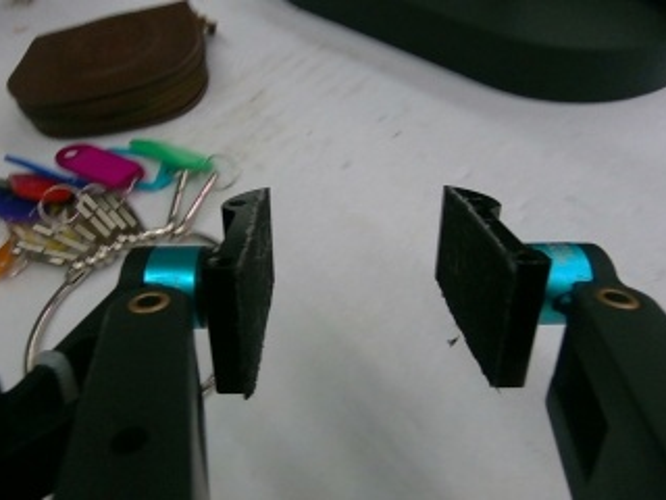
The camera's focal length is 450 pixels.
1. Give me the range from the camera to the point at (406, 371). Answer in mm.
156 mm.
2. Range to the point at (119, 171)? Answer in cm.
21.6 cm.
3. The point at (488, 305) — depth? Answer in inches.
3.5 in.
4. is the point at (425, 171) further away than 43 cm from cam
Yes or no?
No.
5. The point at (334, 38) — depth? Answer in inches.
11.3 in.
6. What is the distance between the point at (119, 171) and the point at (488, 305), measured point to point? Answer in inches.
7.5 in.
